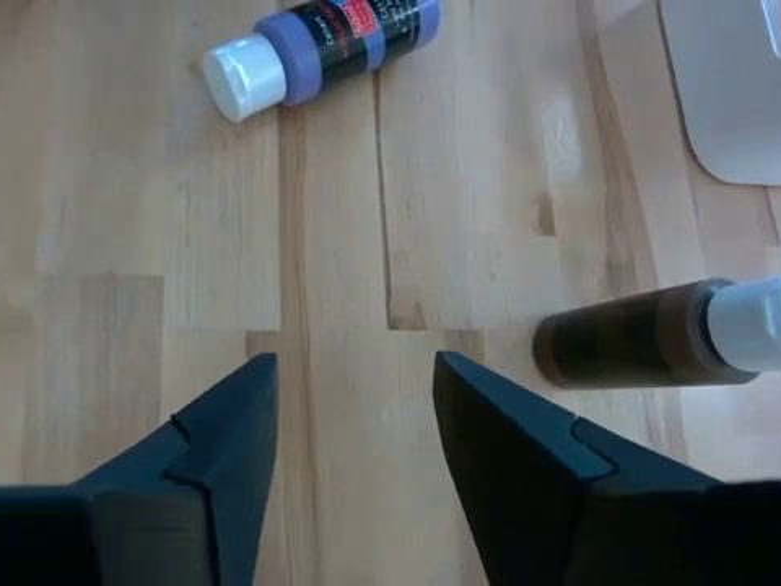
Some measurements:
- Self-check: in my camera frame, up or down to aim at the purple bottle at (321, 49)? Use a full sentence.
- As shown by the wrist cam, the gripper reaches the purple bottle at (321, 49) in aim by moving up.
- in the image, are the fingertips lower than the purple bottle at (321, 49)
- Yes.
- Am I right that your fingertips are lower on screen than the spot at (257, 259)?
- Yes.
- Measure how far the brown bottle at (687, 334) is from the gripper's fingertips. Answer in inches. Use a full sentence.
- The distance from the fingertips to the brown bottle at (687, 334) is 4.5 inches.
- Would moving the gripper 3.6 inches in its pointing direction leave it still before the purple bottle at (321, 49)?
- yes
